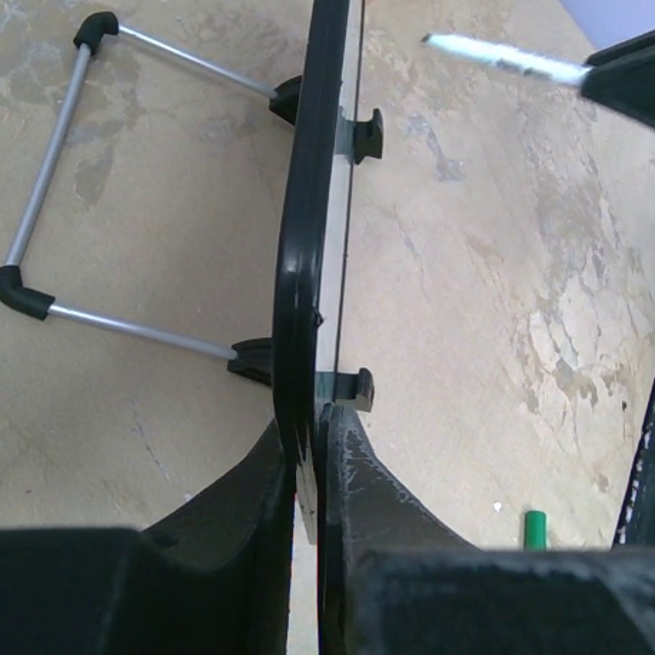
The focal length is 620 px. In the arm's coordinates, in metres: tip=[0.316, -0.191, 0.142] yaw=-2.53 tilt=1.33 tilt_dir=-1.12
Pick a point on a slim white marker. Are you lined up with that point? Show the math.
Slim white marker: at (494, 55)
Going straight down, the gripper lands at: (158, 498)
Gap right in the image ≈ 0.084 m
Gap up in the image ≈ 0.178 m
Image right, in the arm's axes = (cos(yaw), sin(yaw)) = (cos(-2.53), sin(-2.53)) = (-0.819, -0.574)
Image up, in the arm's axes = (-sin(yaw), cos(yaw)) = (0.574, -0.819)
Move = gap right · image right + gap up · image up = 0.084 · (-0.819, -0.574) + 0.178 · (0.574, -0.819) = (0.033, -0.194) m
Target = tip + move = (0.316, -0.191) + (0.033, -0.194) = (0.349, -0.385) m
Distance to move = √(0.033² + (-0.194)²) = 0.197 m
Lined up (within 0.02 m)? 0.197 ≥ 0.02, so no
